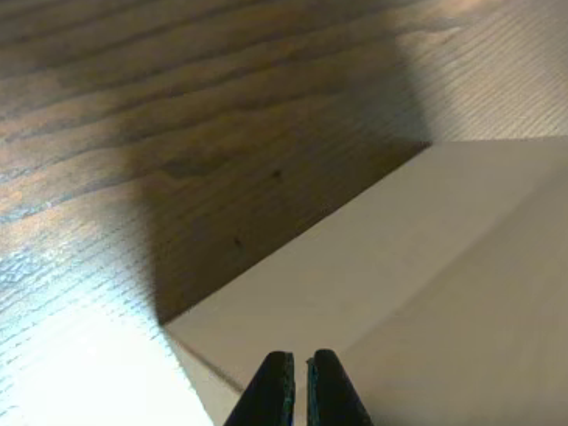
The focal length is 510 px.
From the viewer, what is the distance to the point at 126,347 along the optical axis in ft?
0.706

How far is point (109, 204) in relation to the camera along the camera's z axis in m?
0.206

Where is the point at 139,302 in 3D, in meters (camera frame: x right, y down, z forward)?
(-0.061, 0.038, 0.217)

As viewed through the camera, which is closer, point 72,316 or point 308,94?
point 72,316

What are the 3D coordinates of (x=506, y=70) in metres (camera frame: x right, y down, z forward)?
(0.157, -0.100, 0.347)

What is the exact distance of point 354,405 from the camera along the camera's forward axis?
0.238 ft

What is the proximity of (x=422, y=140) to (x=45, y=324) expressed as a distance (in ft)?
0.733

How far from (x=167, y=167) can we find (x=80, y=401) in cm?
10.2

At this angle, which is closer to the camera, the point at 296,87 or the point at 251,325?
the point at 251,325

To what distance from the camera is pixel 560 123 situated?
39.2 cm

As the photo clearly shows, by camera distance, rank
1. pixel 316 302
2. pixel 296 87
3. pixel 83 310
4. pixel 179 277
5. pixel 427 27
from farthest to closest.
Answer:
pixel 427 27
pixel 296 87
pixel 179 277
pixel 83 310
pixel 316 302

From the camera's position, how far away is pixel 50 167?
0.633 feet

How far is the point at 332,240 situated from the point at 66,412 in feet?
0.428

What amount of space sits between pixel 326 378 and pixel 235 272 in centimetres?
16.2

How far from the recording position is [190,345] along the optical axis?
20.0 cm

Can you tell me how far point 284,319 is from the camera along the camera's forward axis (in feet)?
0.601

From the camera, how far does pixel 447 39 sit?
0.311 m

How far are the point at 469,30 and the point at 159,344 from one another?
0.877 feet

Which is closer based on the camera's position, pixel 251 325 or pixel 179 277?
pixel 251 325

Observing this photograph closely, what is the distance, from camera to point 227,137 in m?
0.233

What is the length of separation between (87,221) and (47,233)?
15 mm

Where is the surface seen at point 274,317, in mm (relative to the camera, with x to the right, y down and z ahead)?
(-3, 38, 187)

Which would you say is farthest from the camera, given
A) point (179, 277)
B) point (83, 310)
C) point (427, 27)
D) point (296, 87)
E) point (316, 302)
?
point (427, 27)
